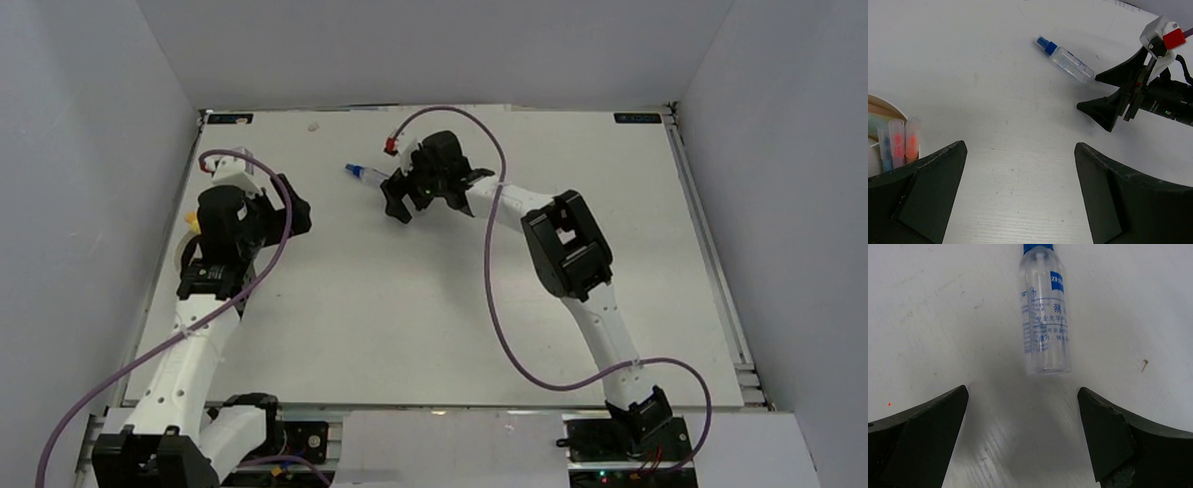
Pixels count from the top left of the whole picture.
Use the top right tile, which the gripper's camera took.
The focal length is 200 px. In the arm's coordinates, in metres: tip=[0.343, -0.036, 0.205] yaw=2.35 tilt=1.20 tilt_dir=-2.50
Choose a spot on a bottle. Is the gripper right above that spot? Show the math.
Bottle: at (1068, 61)
Going straight down, the gripper lands at: (985, 166)
Error right in the image ≈ 0.142 m
Error up in the image ≈ 0.201 m
Image right, in the arm's axes = (cos(yaw), sin(yaw)) = (cos(2.35), sin(2.35)) = (-0.703, 0.711)
Image up, in the arm's axes = (-sin(yaw), cos(yaw)) = (-0.711, -0.703)
Move = error right × image right + error up × image up = 0.142 × (-0.703, 0.711) + 0.201 × (-0.711, -0.703) = (-0.243, -0.040) m
Target = tip + move = (0.343, -0.036) + (-0.243, -0.040) = (0.100, -0.076) m
Distance to move = √((-0.243)² + (-0.040)²) = 0.246 m
Lined up (within 0.02 m)? 0.246 ≥ 0.02, so no
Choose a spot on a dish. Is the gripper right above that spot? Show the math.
Dish: at (888, 104)
Going straight down, the gripper lands at: (985, 166)
Error right in the image ≈ -0.121 m
Error up in the image ≈ 0.055 m
Image right, in the arm's axes = (cos(yaw), sin(yaw)) = (cos(2.35), sin(2.35)) = (-0.703, 0.711)
Image up, in the arm's axes = (-sin(yaw), cos(yaw)) = (-0.711, -0.703)
Move = error right × image right + error up × image up = -0.121 × (-0.703, 0.711) + 0.055 × (-0.711, -0.703) = (0.046, -0.125) m
Target = tip + move = (0.343, -0.036) + (0.046, -0.125) = (0.389, -0.161) m
Distance to move = √(0.046² + (-0.125)²) = 0.133 m
Lined up (within 0.02 m)? 0.133 ≥ 0.02, so no
